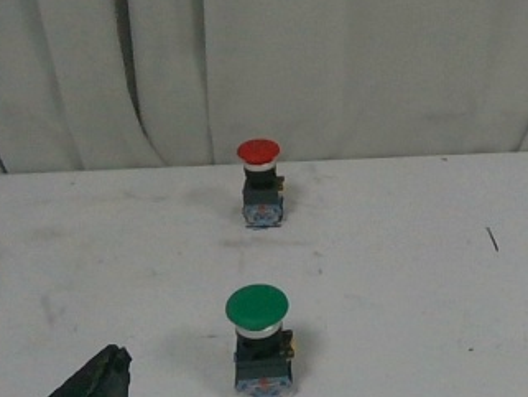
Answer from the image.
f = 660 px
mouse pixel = can't see any mouse
measured fingertip distance to the green button = 11.9 inches
